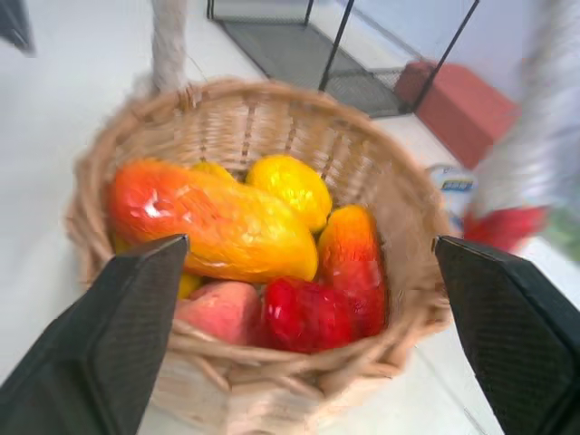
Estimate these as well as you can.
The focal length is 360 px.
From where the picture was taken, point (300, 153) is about 29 centimetres away.
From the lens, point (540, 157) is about 12 centimetres away.
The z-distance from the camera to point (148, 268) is 7 centimetres.
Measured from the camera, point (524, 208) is 13 centimetres away.
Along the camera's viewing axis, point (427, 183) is 24 centimetres out.
